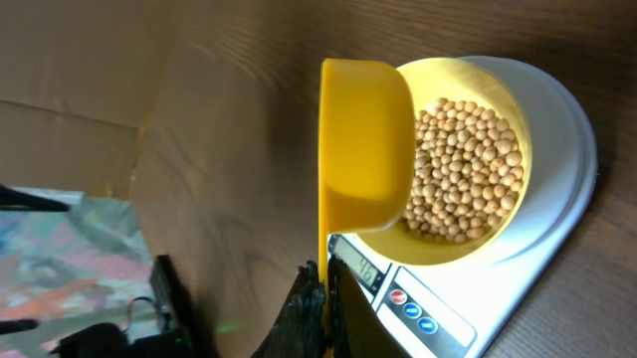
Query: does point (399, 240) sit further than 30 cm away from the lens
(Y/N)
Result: N
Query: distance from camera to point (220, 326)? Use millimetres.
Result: 461 mm
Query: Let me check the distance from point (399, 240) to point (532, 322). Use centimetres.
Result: 9.7 cm
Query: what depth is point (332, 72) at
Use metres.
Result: 0.102 m
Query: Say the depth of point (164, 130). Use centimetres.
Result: 73.8 cm
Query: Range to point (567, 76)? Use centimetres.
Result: 20.5 cm
